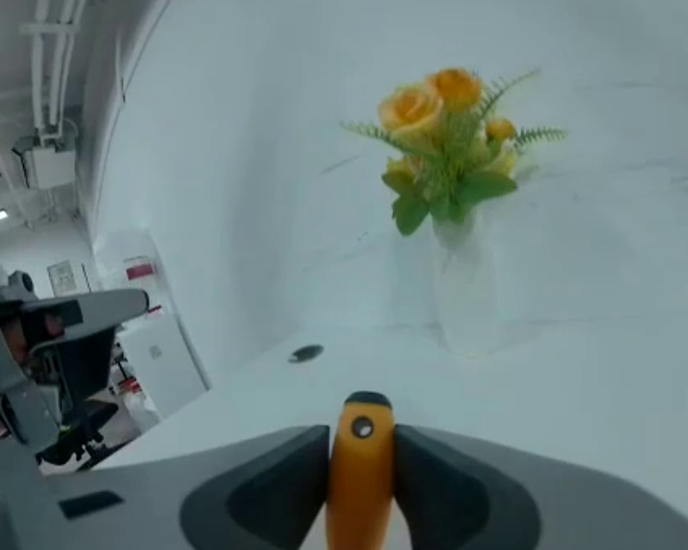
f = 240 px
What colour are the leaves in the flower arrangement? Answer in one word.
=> Green
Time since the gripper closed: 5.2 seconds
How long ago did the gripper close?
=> 5.2 seconds ago
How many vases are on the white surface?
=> One vase
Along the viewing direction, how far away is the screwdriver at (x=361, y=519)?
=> Around 0.072 m
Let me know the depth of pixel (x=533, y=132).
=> Around 0.205 m
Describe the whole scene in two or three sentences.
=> A gripper holds an orange object with a black end and a small hole over a white surface. A white vase of orange and yellow flowers with green leaves stands in front of a pale, marble-like backdrop. On the left, another piece of grey and black equipment and part of a room with pipes near the ceiling can be seen.
